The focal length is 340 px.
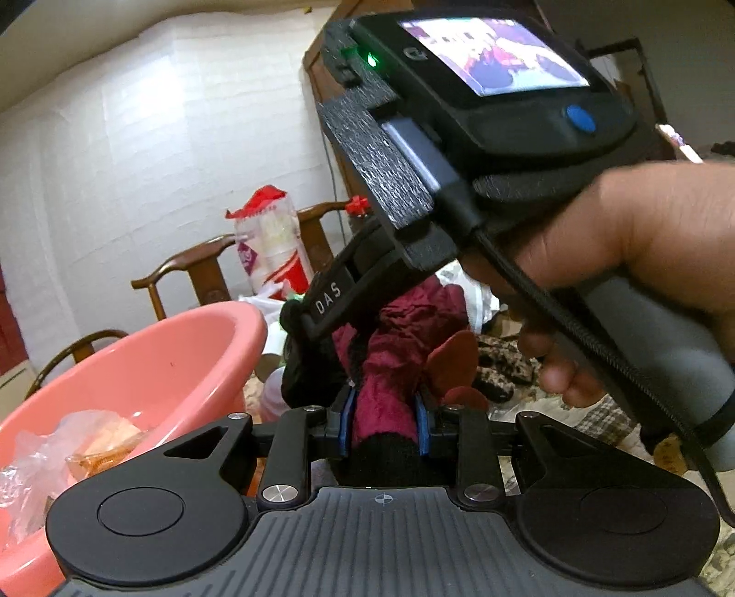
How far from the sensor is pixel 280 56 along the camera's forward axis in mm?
1316

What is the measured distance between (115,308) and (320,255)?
91.7 cm

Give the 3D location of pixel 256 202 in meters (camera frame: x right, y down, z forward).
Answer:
(-0.212, -0.184, 0.534)

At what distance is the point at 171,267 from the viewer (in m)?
0.910

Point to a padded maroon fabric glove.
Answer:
(391, 376)

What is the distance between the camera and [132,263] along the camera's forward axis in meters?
1.123

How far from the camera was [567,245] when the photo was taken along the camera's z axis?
0.074 metres

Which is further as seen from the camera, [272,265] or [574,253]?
[272,265]

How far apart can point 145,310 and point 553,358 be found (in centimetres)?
148.9

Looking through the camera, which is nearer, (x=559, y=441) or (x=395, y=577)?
(x=395, y=577)

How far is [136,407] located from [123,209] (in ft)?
3.996

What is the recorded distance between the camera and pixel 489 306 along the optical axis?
312 mm

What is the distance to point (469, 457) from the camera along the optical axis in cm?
7.2

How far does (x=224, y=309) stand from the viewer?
0.251 metres

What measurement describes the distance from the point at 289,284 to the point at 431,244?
0.506 metres

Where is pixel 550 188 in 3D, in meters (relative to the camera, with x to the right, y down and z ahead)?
(0.040, -0.029, 0.070)

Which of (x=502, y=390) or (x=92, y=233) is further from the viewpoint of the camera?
(x=92, y=233)

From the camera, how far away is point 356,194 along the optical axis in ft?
5.105
